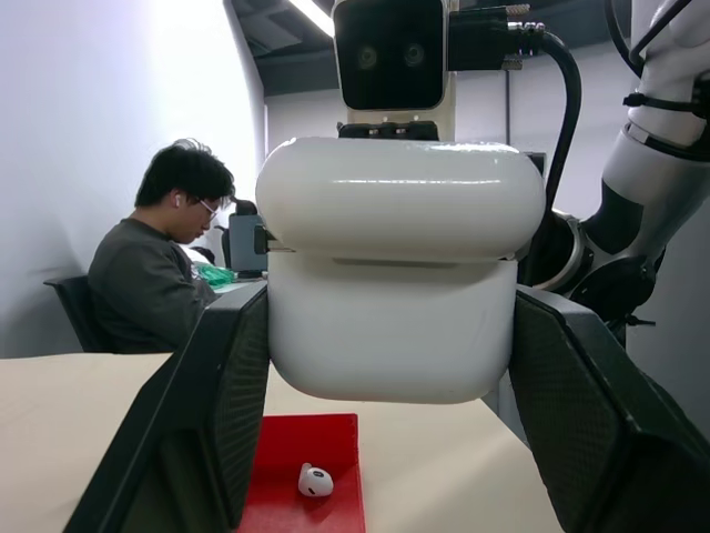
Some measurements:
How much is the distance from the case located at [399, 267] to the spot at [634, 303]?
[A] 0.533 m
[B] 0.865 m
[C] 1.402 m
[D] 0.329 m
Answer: [D] 0.329 m
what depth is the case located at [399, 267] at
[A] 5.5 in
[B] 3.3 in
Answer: [B] 3.3 in
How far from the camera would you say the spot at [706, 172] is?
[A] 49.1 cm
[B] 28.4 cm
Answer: [B] 28.4 cm
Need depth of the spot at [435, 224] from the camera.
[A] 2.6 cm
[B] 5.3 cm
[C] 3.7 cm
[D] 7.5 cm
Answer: [D] 7.5 cm
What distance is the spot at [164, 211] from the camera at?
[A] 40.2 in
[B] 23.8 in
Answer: [A] 40.2 in
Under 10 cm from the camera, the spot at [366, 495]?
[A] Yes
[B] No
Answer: [B] No
